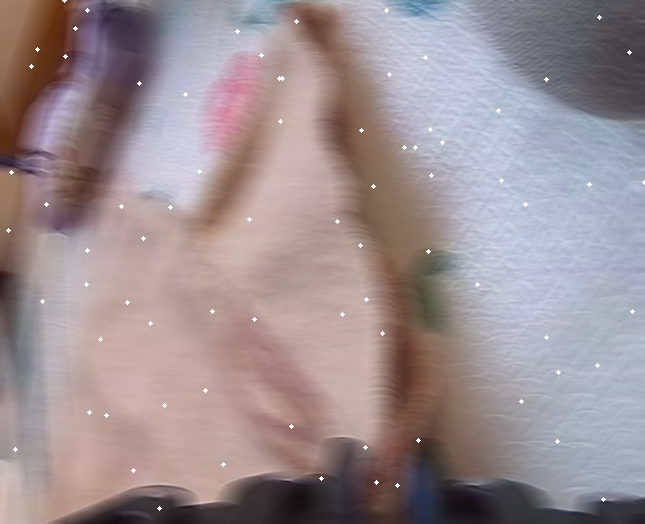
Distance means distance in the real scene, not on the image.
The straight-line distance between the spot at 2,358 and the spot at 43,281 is 53.4 centimetres.
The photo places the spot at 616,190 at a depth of 13.2 centimetres.
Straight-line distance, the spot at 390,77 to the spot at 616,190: 10.8 centimetres.
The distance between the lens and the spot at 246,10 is 35.3 centimetres.
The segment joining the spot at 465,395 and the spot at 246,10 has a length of 28.7 centimetres.
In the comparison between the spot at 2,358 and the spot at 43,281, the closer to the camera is the spot at 43,281.
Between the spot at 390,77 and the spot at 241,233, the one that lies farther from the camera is the spot at 241,233.
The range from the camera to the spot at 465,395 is 15.7 centimetres.
